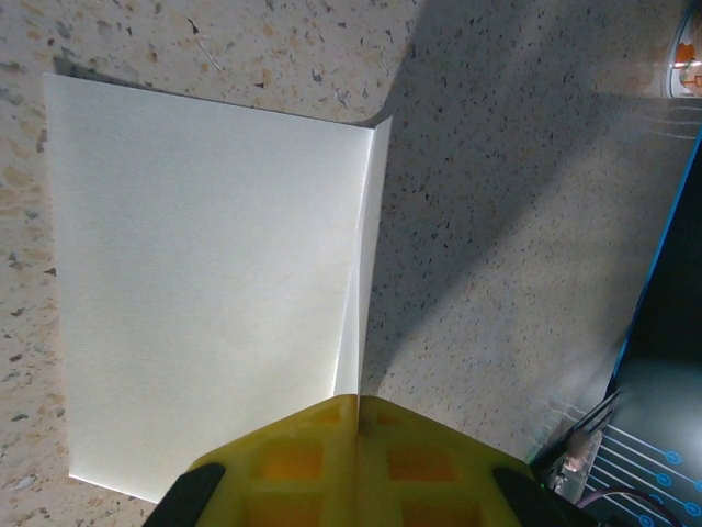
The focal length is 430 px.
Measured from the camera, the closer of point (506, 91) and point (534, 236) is point (506, 91).
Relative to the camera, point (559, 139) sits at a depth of 256 mm.
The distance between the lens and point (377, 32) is 140 mm.
